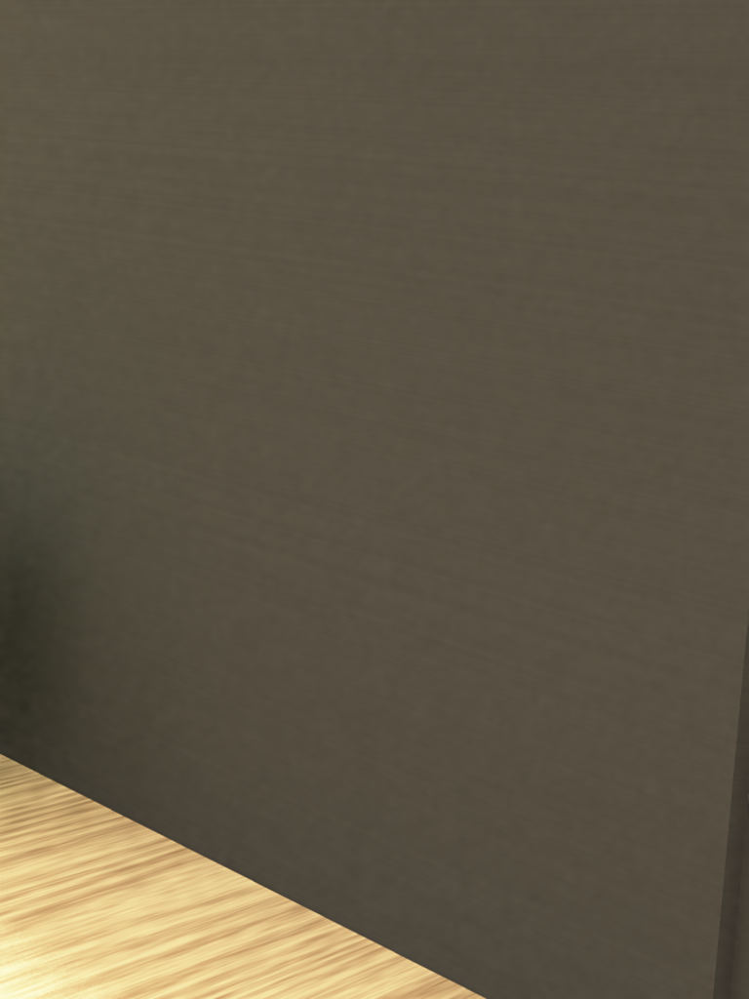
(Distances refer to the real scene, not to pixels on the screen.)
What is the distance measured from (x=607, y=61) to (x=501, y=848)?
0.14 metres

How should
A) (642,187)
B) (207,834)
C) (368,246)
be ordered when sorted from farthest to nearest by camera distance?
1. (207,834)
2. (368,246)
3. (642,187)

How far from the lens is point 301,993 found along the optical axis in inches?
20.79

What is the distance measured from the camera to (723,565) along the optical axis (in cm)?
47.7

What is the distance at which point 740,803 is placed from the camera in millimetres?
476

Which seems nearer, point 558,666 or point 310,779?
point 558,666

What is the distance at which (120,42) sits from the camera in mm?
661

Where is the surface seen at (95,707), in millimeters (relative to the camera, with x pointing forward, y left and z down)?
(669, 63, 47)

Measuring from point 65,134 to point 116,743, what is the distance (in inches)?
5.56

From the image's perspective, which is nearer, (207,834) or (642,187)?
(642,187)

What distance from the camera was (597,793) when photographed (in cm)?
50.6

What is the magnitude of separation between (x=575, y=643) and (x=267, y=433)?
114 millimetres

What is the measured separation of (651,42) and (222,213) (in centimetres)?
14.9

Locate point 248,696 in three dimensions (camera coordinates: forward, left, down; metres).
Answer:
(0.609, 0.026, 0.040)

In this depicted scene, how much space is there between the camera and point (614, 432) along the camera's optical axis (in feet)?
1.65

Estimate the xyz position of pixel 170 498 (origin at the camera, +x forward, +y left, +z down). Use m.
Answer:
(0.639, 0.044, 0.000)

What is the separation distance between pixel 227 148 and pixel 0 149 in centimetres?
11.4

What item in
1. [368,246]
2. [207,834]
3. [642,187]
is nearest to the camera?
[642,187]

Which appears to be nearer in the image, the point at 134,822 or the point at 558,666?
the point at 558,666

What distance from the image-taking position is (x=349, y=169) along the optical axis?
1.891 ft

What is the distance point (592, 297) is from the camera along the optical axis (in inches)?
19.99

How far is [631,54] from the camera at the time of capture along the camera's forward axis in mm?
499

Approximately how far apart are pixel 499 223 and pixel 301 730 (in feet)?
0.39
